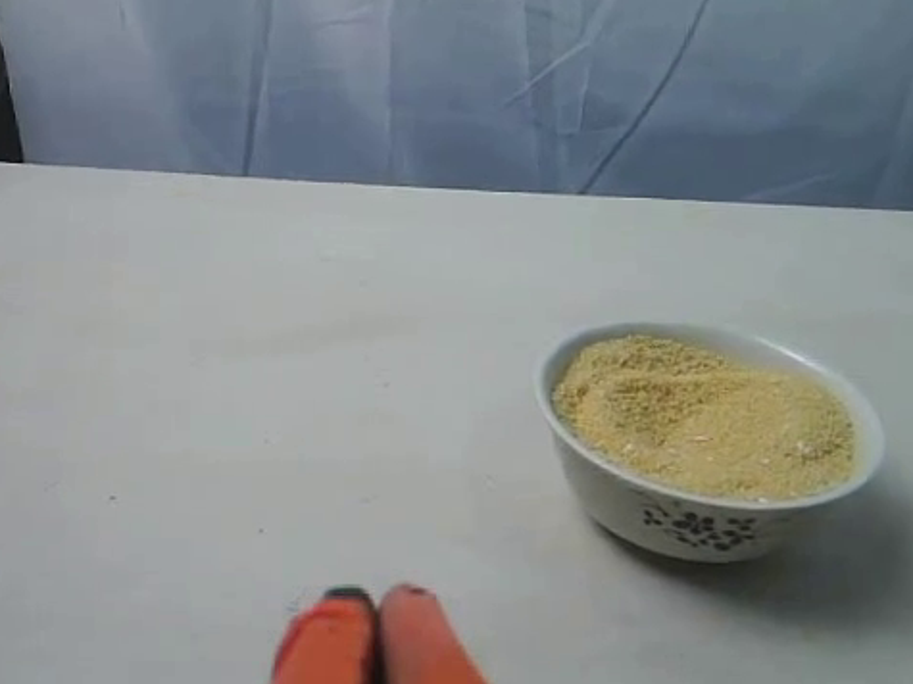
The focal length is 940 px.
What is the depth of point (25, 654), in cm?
32.5
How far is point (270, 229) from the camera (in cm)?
60.5
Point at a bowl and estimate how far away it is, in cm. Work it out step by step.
Position in the image: (658, 517)
Endpoints: (556, 442), (883, 442)
Span in pixels = 883 − 556 = 327 px
Real span ≈ 11.9 cm
Distance = focal length × real span / span in pixels = 940 × 11.9 / 327 = 34.2 cm
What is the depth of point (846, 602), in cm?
35.2
